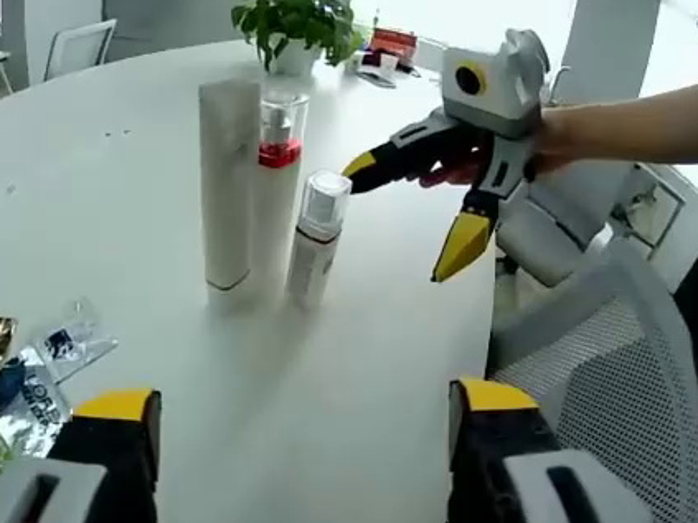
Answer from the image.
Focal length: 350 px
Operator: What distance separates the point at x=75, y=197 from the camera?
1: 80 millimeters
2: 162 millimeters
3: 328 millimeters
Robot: 3
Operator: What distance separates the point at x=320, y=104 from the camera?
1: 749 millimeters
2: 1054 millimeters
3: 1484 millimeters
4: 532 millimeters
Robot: 1
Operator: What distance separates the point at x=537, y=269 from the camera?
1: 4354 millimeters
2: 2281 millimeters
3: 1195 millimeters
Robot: 3
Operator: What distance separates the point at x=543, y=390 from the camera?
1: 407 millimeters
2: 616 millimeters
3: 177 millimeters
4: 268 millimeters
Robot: 4
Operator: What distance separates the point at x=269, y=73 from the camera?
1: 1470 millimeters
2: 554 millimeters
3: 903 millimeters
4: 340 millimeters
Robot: 3
